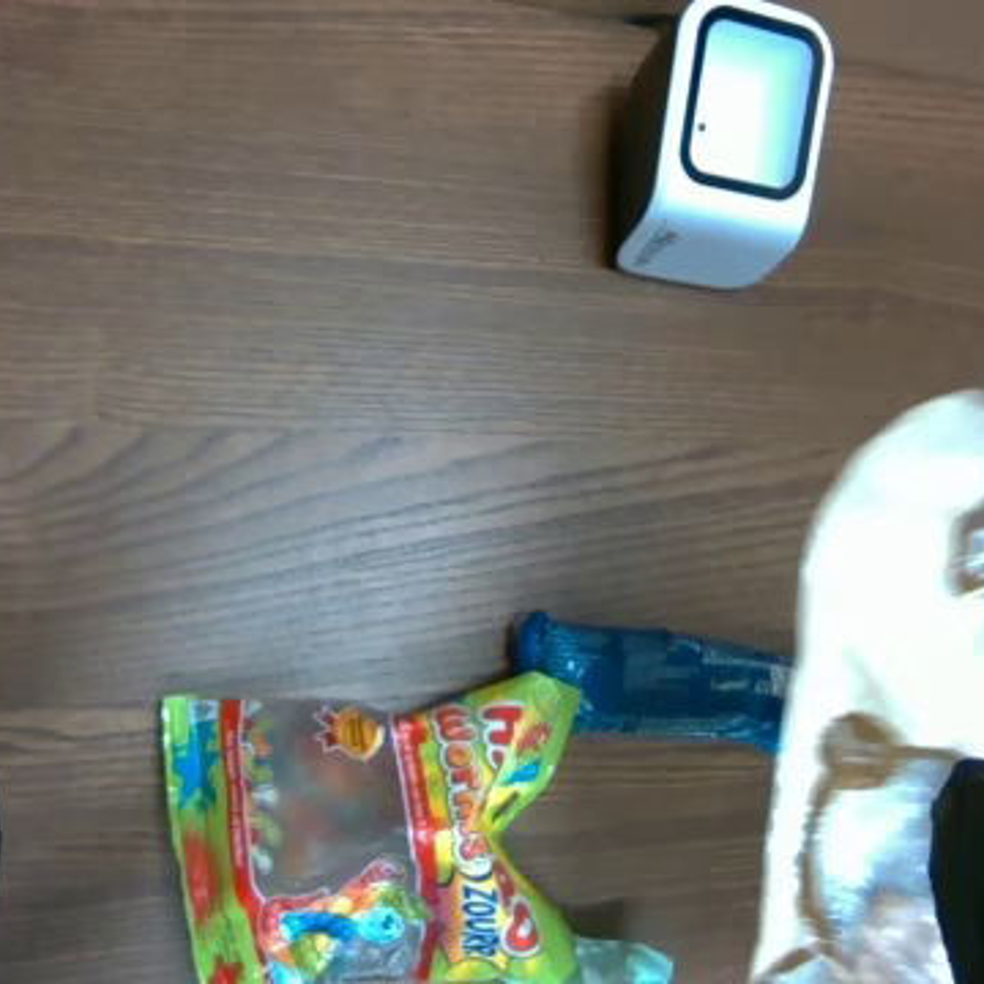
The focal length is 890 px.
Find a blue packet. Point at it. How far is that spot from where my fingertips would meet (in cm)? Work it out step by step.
Where the fingertips would meet: pixel (442, 808), depth: about 9.5 cm
Blue packet: pixel (671, 684), depth: about 42.1 cm
Ahead = object depth - fingertip depth = 42.1 - 9.5 = 32.6 cm
Right of the fingertips: about 10.5 cm
Down from the fingertips: about 5.6 cm
Distance = sqrt(ahead^2 + right^2 + down^2) = sqrt(32.6^2 + 10.5^2 + 5.6^2) = 34.7 cm
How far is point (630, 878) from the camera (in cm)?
43.2
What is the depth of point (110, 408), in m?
0.404
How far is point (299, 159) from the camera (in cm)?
45.1
